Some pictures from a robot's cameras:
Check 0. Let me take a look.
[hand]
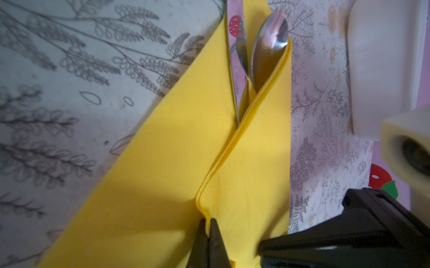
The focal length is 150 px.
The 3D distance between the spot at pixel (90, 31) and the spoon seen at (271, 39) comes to 104 mm.
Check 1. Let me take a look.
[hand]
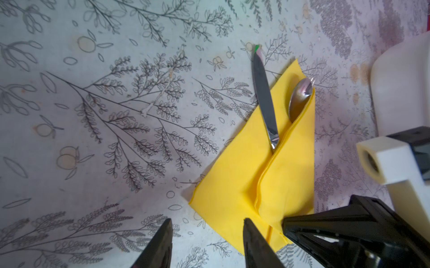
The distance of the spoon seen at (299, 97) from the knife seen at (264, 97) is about 46 mm.
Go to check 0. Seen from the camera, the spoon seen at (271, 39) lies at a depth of 105 mm.
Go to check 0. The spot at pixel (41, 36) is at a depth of 51 mm.
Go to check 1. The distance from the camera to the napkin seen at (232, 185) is 145 mm.
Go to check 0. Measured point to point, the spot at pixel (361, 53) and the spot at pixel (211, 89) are 267 mm apart.
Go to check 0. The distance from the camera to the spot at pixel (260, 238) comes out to 119 mm.
